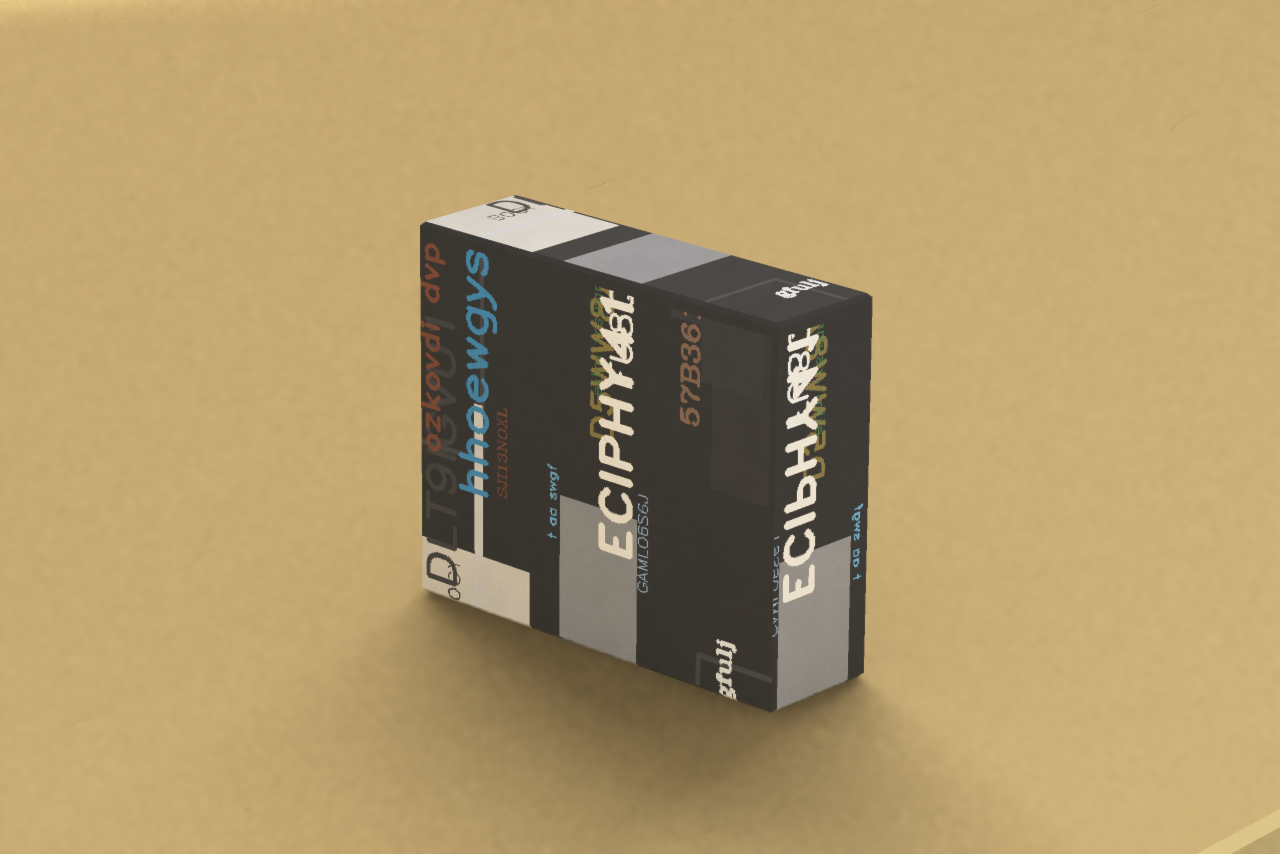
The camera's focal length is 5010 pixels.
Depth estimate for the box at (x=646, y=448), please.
92.8 cm

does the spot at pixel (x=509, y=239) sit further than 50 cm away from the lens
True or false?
true

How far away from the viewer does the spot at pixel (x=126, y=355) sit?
111.7 cm

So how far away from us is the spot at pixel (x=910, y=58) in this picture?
136.2 cm

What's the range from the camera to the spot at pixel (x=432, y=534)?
97.4 cm

